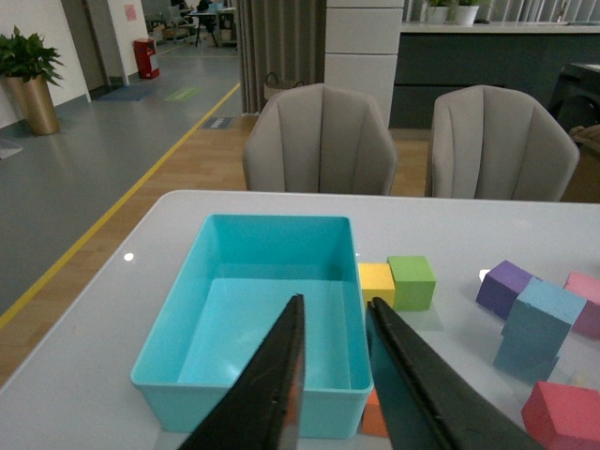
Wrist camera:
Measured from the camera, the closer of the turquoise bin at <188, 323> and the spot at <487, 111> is the turquoise bin at <188, 323>.
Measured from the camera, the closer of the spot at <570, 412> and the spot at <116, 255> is the spot at <570, 412>.
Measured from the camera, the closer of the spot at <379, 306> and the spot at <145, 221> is the spot at <379, 306>.
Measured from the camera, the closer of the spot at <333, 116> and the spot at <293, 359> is the spot at <293, 359>.
